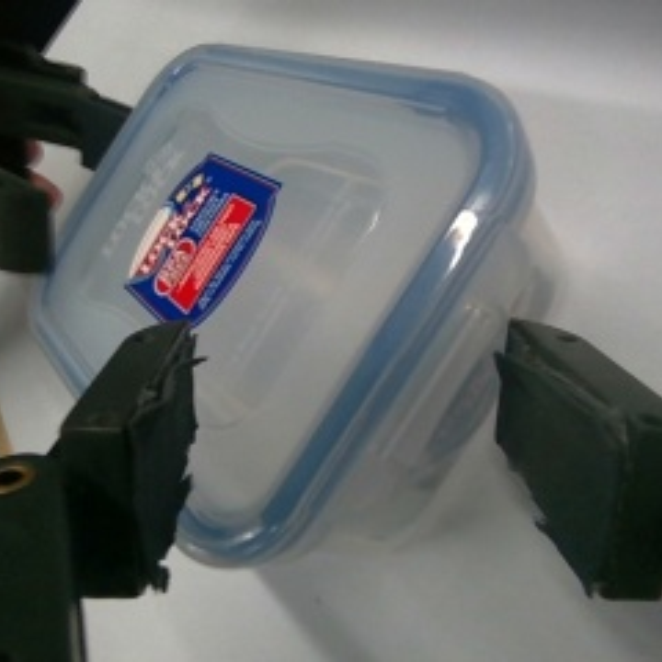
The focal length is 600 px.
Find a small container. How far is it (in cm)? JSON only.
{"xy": [299, 213], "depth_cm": 12.2}
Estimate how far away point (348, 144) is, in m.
0.10
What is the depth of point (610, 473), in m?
0.07
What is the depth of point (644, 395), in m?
0.07
